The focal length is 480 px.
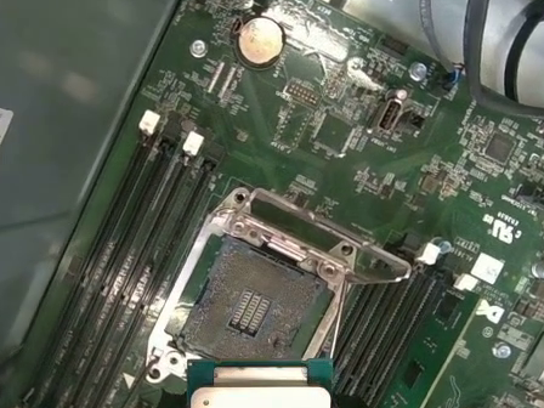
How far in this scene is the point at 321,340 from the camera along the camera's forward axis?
0.763 ft

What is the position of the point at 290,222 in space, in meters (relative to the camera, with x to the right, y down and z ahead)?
(0.009, 0.009, 0.230)

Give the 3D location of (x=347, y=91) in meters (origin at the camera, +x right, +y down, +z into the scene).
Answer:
(0.035, -0.052, 0.230)

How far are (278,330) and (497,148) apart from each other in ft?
0.44

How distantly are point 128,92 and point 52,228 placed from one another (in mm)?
68

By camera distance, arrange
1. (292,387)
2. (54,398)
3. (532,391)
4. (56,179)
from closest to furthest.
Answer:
(292,387) < (56,179) < (54,398) < (532,391)

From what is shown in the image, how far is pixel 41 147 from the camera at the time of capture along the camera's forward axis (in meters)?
0.14

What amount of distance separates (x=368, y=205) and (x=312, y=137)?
0.04 metres

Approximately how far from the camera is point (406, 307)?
0.23 m

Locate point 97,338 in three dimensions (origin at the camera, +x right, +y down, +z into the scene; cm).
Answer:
(-8.3, 6.4, 21.9)

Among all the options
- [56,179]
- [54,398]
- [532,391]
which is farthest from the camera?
[532,391]

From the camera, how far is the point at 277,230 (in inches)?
8.82

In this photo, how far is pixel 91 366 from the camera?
0.22 m

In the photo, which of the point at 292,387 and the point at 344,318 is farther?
the point at 344,318

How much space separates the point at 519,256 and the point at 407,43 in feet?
0.39

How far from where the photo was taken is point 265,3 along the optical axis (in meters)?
0.22

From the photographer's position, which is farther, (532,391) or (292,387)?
(532,391)

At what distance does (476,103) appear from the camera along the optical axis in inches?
9.33

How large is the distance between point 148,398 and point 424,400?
127 mm

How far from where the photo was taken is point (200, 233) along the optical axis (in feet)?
0.73

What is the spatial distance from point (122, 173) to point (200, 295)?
0.224 feet

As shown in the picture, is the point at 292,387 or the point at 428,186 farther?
the point at 428,186

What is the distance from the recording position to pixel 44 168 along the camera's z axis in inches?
6.09
